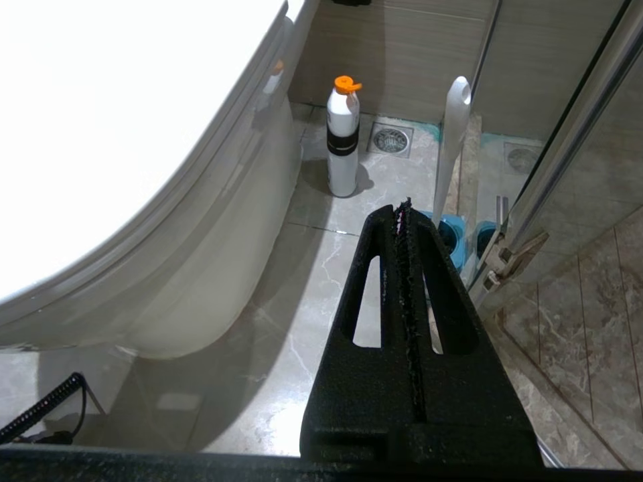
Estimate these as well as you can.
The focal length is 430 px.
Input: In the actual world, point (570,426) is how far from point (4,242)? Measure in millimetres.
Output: around 720 millimeters
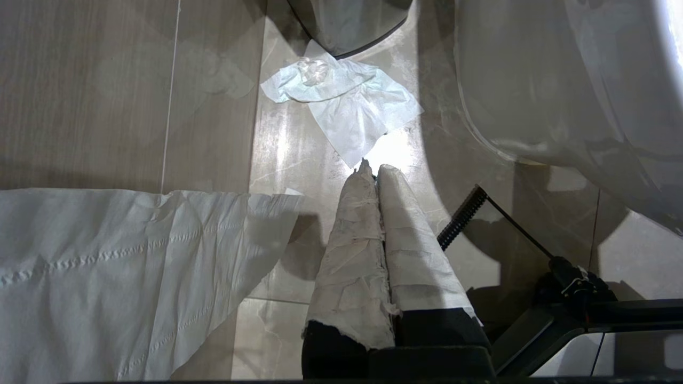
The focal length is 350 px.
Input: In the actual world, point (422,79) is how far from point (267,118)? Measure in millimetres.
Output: around 285 millimeters
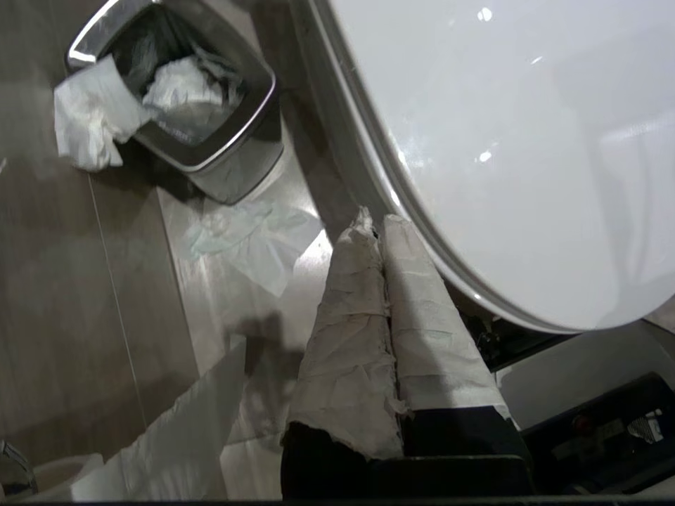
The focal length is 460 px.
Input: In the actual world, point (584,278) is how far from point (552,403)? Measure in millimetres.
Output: around 254 millimeters
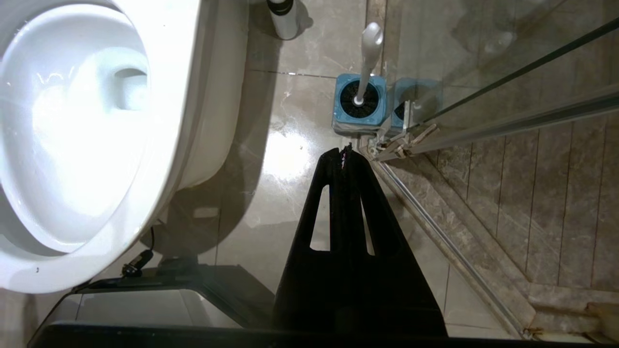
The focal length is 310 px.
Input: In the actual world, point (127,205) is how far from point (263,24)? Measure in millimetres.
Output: around 577 millimeters
